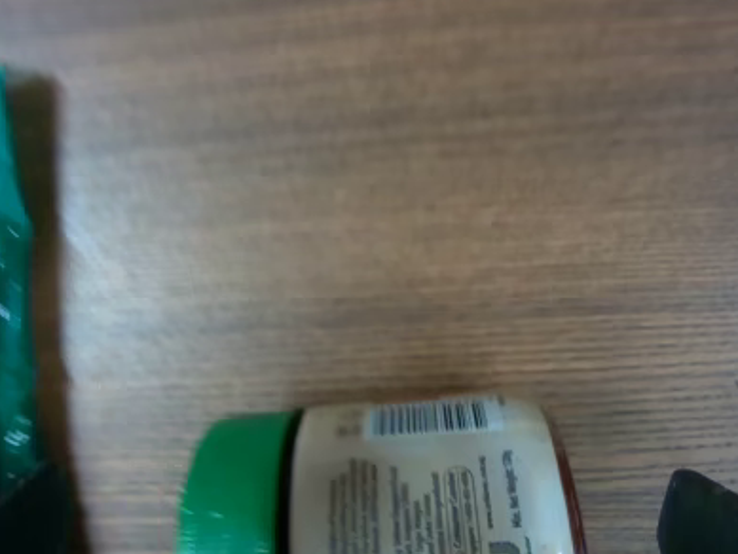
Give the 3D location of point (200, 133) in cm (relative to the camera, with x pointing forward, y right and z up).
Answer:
(19.4, -5.4, 4.5)

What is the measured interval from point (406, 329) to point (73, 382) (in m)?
0.109

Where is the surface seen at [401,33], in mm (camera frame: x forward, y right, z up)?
(189, 10, 75)

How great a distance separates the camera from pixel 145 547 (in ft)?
0.635

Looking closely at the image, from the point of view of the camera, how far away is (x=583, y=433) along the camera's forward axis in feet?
0.596

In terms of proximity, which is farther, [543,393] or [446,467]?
[543,393]

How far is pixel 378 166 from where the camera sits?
189mm

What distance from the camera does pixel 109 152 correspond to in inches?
7.76

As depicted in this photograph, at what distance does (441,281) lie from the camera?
0.612 feet

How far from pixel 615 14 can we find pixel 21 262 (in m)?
0.197

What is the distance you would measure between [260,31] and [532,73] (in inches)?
3.35

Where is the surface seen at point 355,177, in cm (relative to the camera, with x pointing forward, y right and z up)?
(18.9, -0.4, 3.1)

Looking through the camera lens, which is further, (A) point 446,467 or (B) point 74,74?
(B) point 74,74

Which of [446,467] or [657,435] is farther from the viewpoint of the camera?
[657,435]

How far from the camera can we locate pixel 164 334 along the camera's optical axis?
19.4 cm

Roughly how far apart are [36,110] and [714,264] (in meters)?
0.217

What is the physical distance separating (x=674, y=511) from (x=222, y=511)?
0.087 m

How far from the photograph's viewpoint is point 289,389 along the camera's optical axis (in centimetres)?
19.0

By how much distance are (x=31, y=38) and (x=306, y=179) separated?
10.5 cm

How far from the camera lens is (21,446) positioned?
0.186 m

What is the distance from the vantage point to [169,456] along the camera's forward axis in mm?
193
